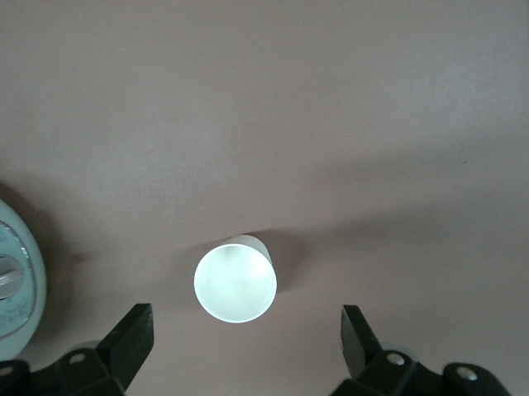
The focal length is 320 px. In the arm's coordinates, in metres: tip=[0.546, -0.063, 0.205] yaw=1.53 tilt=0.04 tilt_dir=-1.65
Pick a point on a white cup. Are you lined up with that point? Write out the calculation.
White cup: pixel (235, 282)
Where the gripper would land: (262, 251)
Gap right in the picture: about -0.036 m
Gap up in the picture: about -0.052 m
Picture right, in the arm's axes = (cos(yaw), sin(yaw)) = (cos(1.53), sin(1.53)) = (0.041, 0.999)
Picture up, in the arm's axes = (-sin(yaw), cos(yaw)) = (-0.999, 0.041)
Move = gap right * picture right + gap up * picture up = -0.036 * (0.041, 0.999) + (-0.052) * (-0.999, 0.041) = (0.050, -0.038) m
New position = tip + move = (0.546, -0.063) + (0.050, -0.038) = (0.596, -0.101) m
Length of the move = sqrt(0.050^2 + (-0.038)^2) = 0.063 m
Lined up (within 0.02 m)? 0.063 >= 0.02, so no
